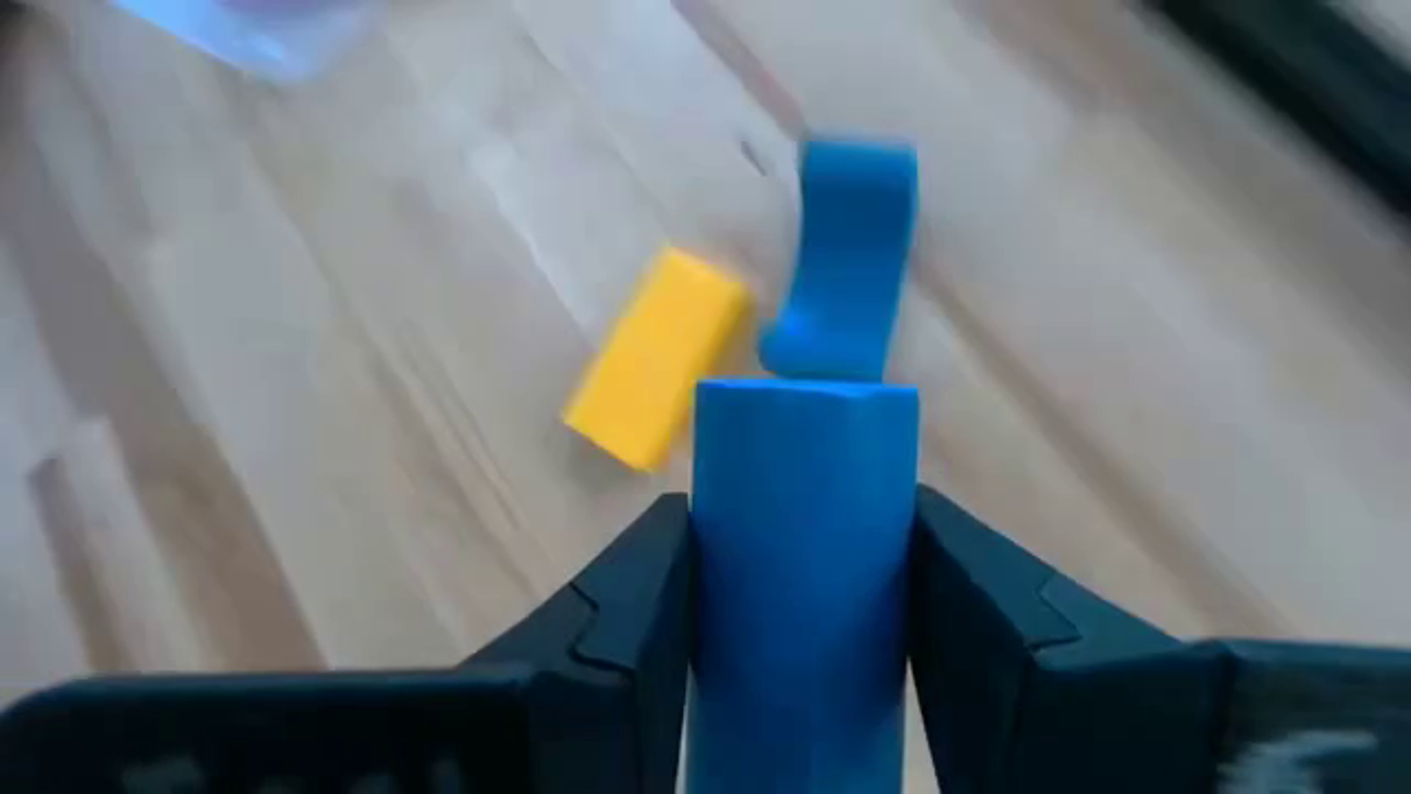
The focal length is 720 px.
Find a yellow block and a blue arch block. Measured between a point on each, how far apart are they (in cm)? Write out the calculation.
Yellow block: pixel (653, 353), depth ≈ 20.6 cm
Blue arch block: pixel (849, 232), depth ≈ 19.8 cm
Offset across the image ≈ 6.4 cm
Depth offset = 20.6 − 19.8 = 0.8 cm
Distance = √(offset across the image² + depth offset²) = √(6.4² + 0.8²) = 6.4 cm
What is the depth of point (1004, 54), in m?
0.21
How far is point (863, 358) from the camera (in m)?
0.18
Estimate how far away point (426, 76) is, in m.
0.26
